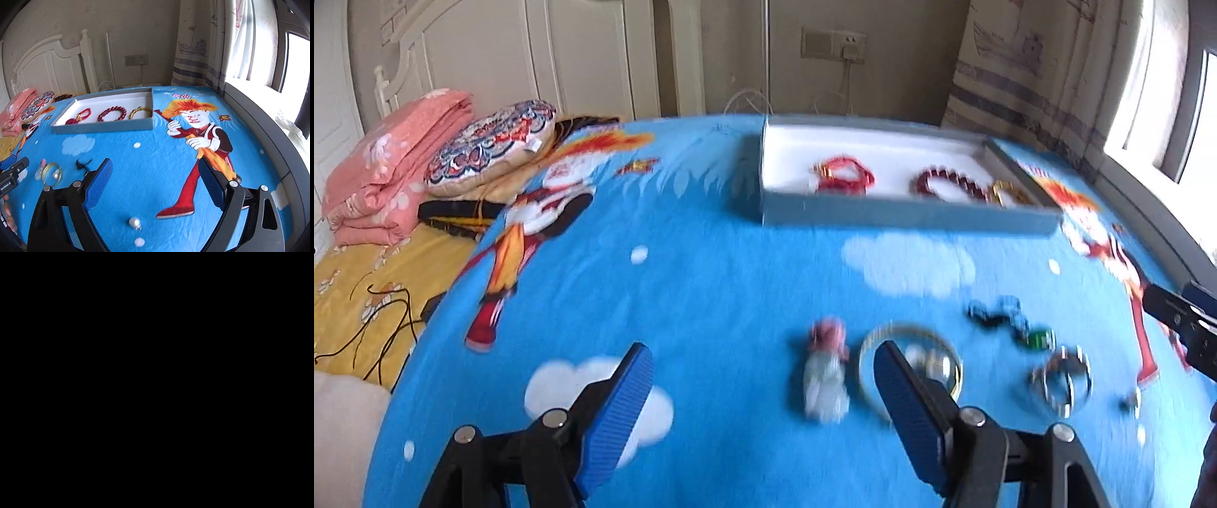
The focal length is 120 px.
(1) which is deeper the spot at (112, 123) or the pearl earring at pixel (134, 222)
Solution: The spot at (112, 123)
(2) Is the gap between the camera and the spot at (85, 75) smaller than 200 centimetres? (yes/no)
Solution: Yes
(3) What is the true 3D distance from the pearl earring at pixel (134, 222) to the spot at (85, 75)? Spell it out.
Solution: One hundred seven centimetres
(4) Where along the depth axis is the shallow grey tray at pixel (100, 128), counting from the camera? Spell it out.
Solution: Twenty-five centimetres
(5) Need the farther of the spot at (193, 95) and the spot at (241, 139) from the camera.
Solution: The spot at (193, 95)
(6) What is the true 3D distance from the shallow grey tray at pixel (100, 128) to the spot at (193, 95)? Spell it out.
Solution: Thirty-one centimetres
